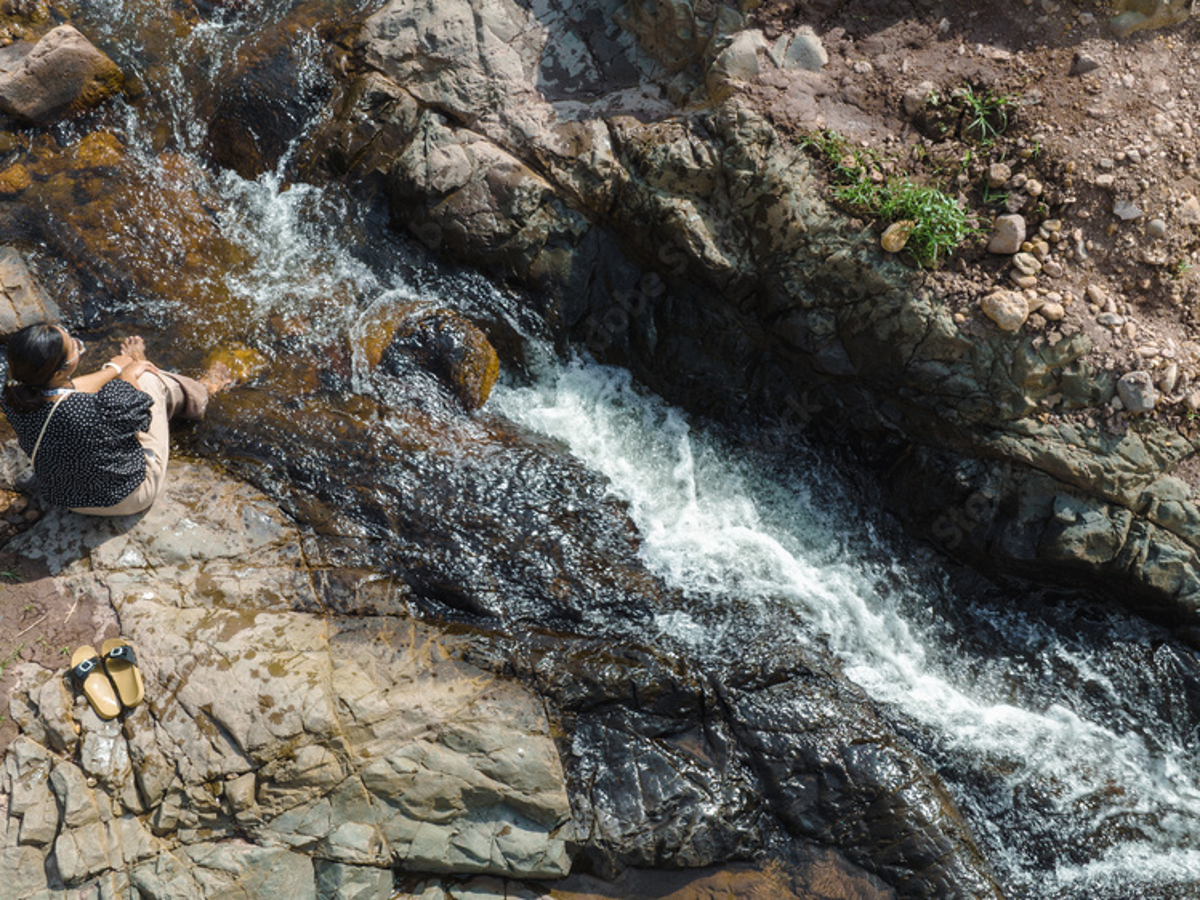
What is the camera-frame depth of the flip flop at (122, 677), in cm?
432.0
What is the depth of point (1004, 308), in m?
5.238
